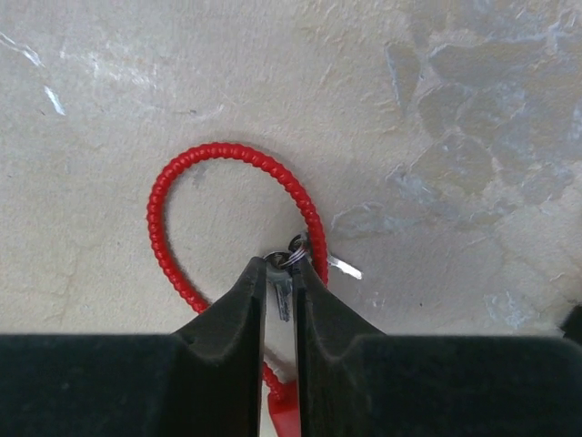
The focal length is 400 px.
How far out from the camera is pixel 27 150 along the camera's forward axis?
0.13 metres

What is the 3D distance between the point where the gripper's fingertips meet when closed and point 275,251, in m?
0.006

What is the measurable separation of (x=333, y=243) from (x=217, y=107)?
0.07 m

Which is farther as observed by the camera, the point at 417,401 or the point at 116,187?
the point at 116,187

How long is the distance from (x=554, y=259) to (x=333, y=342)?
0.13m

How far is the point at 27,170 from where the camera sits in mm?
136

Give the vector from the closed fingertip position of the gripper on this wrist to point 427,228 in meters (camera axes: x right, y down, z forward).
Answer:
(0.057, -0.014, 0.003)

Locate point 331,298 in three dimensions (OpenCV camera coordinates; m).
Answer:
(0.010, 0.020, 0.102)

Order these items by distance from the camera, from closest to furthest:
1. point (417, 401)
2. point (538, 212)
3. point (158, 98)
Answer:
1. point (417, 401)
2. point (158, 98)
3. point (538, 212)

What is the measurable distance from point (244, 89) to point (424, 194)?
0.247 ft

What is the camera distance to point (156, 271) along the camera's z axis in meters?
0.15

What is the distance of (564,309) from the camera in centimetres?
16.9

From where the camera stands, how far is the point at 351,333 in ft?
0.26

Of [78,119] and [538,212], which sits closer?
[78,119]

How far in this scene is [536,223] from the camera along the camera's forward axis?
0.507 ft

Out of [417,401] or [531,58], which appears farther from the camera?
[531,58]

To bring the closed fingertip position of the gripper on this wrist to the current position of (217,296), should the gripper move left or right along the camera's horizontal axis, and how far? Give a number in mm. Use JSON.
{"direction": "left", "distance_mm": 25}

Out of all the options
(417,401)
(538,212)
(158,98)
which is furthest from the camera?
(538,212)

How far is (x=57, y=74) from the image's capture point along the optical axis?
0.13m

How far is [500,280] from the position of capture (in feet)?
0.53

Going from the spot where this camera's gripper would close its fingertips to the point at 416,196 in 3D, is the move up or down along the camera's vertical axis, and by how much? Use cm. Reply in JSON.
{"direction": "up", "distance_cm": 2.6}

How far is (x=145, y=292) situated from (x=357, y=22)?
124mm

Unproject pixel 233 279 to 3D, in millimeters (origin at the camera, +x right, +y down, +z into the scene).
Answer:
(-23, 24, 155)

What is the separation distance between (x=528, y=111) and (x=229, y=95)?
10.5 cm

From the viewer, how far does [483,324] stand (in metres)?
0.17

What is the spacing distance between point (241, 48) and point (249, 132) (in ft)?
0.09

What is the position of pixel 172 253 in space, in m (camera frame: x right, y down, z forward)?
(-0.045, 0.013, 0.150)
